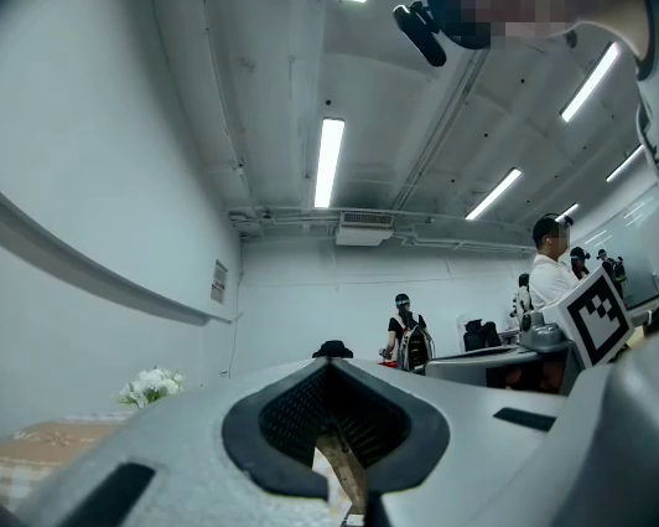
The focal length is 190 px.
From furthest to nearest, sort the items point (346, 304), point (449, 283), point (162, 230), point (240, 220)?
point (449, 283)
point (346, 304)
point (240, 220)
point (162, 230)

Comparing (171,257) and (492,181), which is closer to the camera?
(171,257)

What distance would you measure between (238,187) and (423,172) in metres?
2.661

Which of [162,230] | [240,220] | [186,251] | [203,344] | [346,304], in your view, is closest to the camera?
[162,230]

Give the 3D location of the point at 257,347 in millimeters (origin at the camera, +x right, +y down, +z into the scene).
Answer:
(-1128, 1312, 2642)

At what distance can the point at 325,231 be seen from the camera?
361.3 cm

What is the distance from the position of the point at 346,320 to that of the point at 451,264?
2739 millimetres

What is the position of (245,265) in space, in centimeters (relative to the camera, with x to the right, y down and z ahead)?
(-148.3, 4.1, 314.2)

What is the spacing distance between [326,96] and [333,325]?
3.105m

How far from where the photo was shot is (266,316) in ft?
9.388

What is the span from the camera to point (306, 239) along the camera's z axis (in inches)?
137.02

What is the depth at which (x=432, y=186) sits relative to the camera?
3.097 m

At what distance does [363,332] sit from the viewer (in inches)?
116.96

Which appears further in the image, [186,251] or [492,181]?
[492,181]

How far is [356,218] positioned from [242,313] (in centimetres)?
238.6

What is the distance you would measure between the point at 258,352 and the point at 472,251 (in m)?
5.198

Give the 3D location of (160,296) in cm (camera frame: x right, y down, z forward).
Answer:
(-142.1, 27.7, 123.7)

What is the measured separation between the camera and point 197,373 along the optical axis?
1719 mm

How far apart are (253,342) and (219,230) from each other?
176.8 cm

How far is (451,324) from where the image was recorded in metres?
3.216

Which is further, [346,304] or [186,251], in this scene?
[346,304]

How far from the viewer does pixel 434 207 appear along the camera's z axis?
362.2 cm

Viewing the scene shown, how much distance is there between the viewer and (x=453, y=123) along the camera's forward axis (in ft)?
5.713
